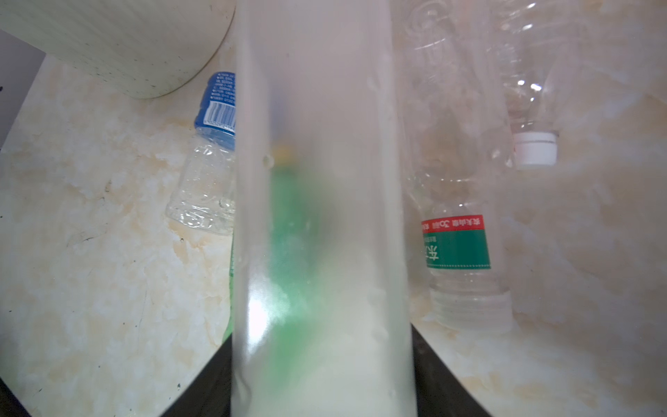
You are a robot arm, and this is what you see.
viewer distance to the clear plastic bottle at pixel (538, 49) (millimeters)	182
